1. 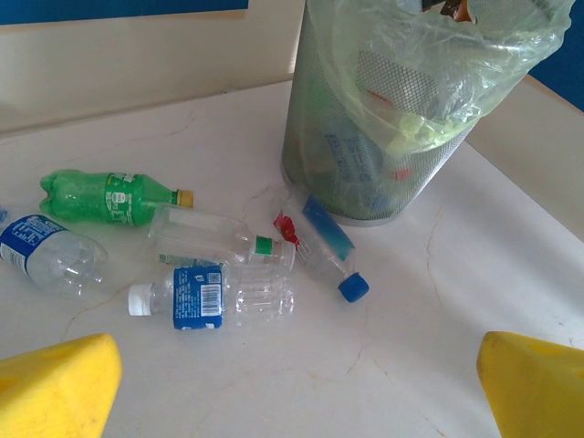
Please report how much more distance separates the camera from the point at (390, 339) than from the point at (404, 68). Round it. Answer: 11 cm
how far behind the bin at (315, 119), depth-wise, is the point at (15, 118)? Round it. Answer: 9 cm
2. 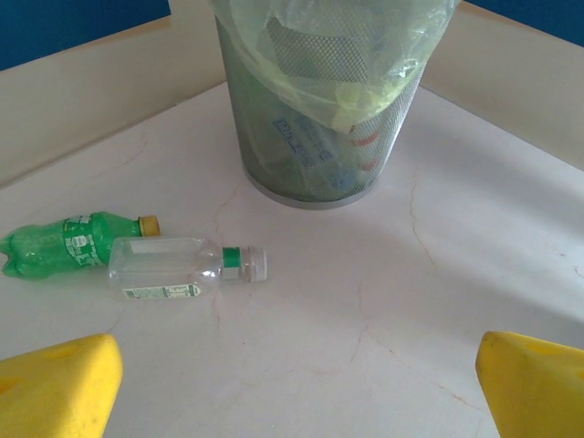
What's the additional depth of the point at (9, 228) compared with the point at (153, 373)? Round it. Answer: 10 cm
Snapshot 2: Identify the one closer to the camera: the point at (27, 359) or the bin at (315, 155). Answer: the point at (27, 359)
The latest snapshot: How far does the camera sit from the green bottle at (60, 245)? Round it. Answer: 38 cm
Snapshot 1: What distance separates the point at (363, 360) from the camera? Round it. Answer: 39 cm
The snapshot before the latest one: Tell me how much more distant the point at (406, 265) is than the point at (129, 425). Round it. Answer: 17 cm
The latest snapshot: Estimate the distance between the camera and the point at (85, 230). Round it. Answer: 39 cm
